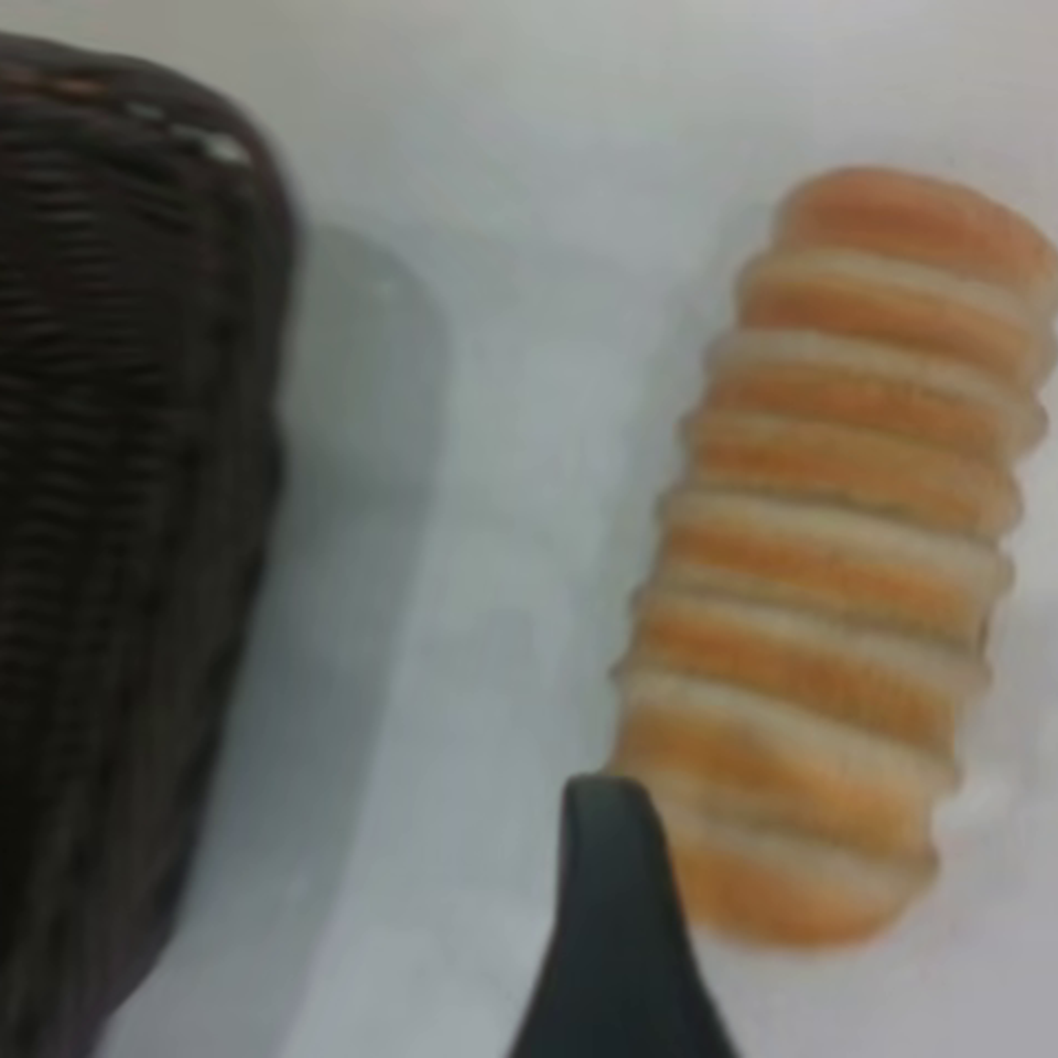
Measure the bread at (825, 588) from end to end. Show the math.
Real span: about 14.1 cm
Edges: (736, 935), (930, 179)
Span in the image = sqrt((930 - 736)^2 + (935 - 179)^2) = 780 px
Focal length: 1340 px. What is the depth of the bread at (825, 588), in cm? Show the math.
Depth = focal length * real span / span in the image = 1340 * 14.1 / 780 = 24.2 cm
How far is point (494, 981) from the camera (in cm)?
27.5
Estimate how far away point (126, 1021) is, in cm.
29.4
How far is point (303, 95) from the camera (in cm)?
32.6
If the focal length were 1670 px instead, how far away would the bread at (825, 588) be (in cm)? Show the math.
Depth = focal length * real span / span in the image = 1670 * 14.1 / 780 = 30.2 cm
